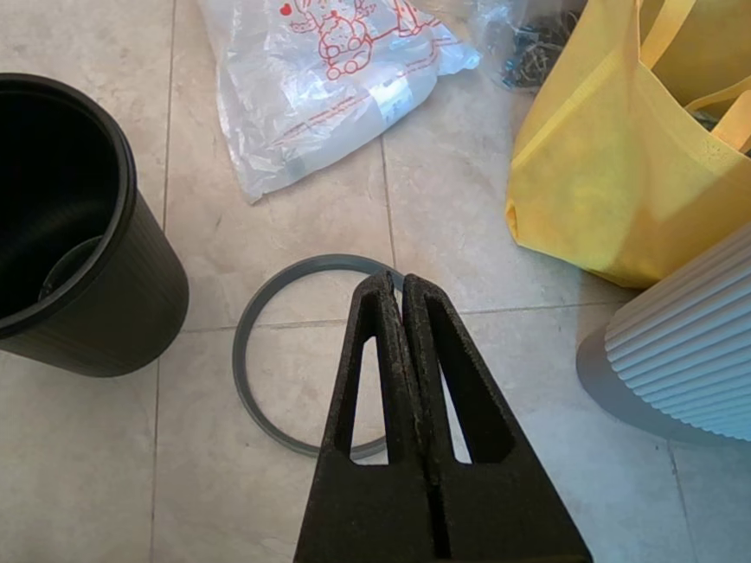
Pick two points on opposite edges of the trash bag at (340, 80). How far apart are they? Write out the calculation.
True span ≈ 36.2 cm
Edge pixels: (218, 102), (478, 56)
Apparent span = √((478 - 218)² + (102 - 56)²) = 264 px
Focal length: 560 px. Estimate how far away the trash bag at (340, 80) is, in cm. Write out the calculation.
Distance from the camera = focal length · true span / apparent span = 560 · 36.2 / 264 = 76.8 cm
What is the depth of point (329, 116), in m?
0.724
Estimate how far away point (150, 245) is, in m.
0.527
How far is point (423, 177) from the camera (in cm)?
76.0
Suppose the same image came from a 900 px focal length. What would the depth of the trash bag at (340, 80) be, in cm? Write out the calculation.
Distance from the camera = focal length · true span / apparent span = 900 · 36.2 / 264 = 123.4 cm
